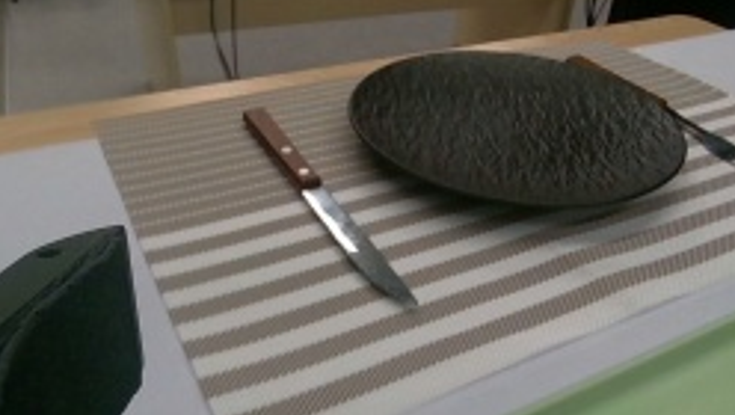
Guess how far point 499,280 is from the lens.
It's roughly 0.308m from the lens.
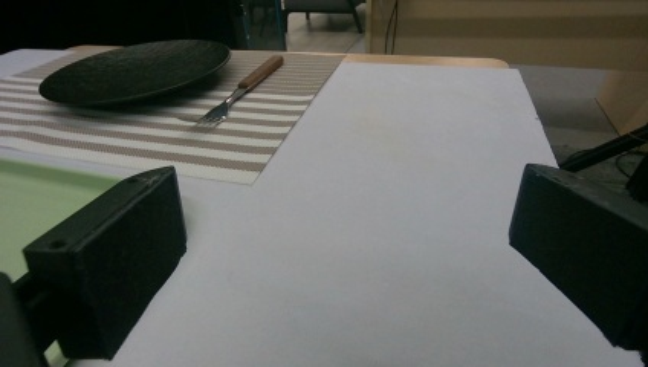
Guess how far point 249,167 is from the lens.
It's roughly 0.252m from the lens.
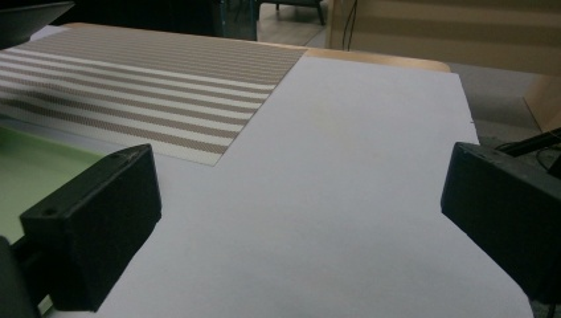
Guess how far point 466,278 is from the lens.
It's roughly 0.152m from the lens.
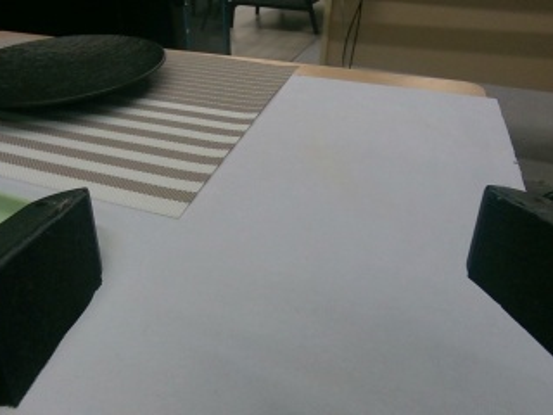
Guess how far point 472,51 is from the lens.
It's roughly 1.358m from the lens.
